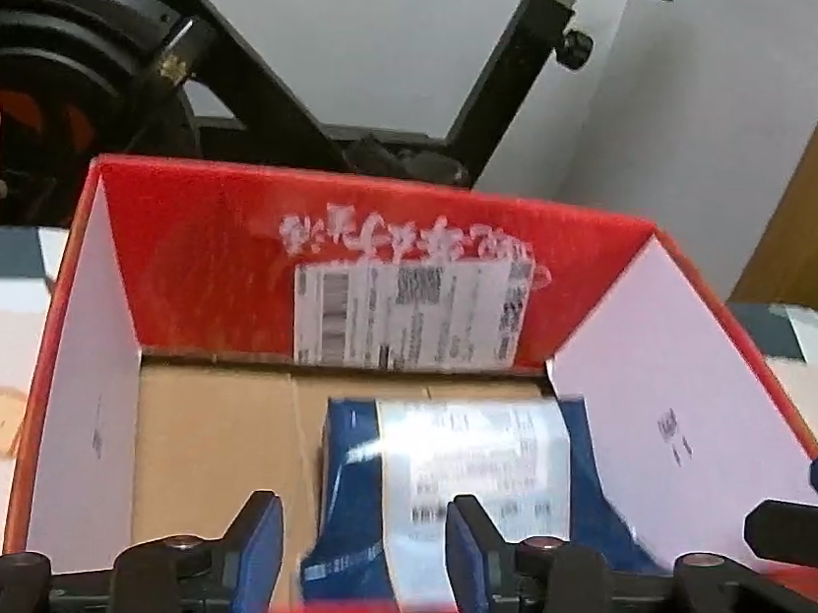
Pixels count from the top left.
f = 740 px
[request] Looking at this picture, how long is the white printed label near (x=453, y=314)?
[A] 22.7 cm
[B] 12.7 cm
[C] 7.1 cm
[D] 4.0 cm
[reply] [B] 12.7 cm
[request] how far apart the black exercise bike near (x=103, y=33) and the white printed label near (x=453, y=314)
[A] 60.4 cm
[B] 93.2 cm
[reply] [A] 60.4 cm
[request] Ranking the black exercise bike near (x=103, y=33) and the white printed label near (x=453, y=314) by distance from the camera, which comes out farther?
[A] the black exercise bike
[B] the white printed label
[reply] [A] the black exercise bike
